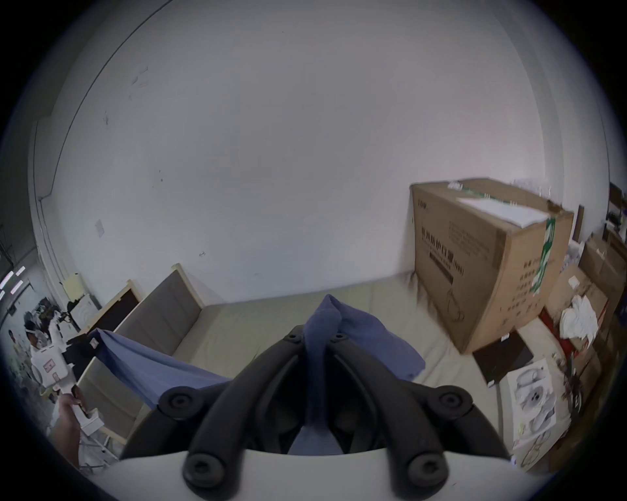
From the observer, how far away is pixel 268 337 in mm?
823

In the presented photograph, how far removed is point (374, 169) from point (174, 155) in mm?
1084

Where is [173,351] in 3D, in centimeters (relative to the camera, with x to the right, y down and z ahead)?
(-85.3, 61.7, 80.9)

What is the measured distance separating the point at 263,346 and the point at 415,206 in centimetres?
99.4

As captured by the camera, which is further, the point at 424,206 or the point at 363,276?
the point at 363,276

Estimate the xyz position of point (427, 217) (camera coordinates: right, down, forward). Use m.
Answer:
(0.493, -0.144, 0.697)

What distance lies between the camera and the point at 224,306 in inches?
45.51

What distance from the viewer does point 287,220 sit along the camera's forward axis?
911 mm

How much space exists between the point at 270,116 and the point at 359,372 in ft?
3.05

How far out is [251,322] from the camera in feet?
3.13

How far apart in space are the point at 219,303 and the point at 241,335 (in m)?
0.45

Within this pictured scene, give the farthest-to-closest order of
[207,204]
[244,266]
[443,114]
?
[244,266]
[207,204]
[443,114]

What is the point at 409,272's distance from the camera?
97.6cm

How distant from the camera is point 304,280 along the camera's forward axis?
3.509 ft

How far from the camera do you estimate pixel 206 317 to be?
1.08m

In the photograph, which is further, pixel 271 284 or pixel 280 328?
pixel 271 284

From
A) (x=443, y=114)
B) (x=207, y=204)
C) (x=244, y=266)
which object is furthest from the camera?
(x=244, y=266)

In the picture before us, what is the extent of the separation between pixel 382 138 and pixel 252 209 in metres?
0.71

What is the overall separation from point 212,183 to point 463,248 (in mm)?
1126

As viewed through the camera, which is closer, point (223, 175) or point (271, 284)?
point (223, 175)

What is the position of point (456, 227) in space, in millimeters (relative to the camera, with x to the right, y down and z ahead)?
(466, -75, 484)

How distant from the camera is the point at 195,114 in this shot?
66.2 centimetres

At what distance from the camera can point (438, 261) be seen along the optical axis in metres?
0.67
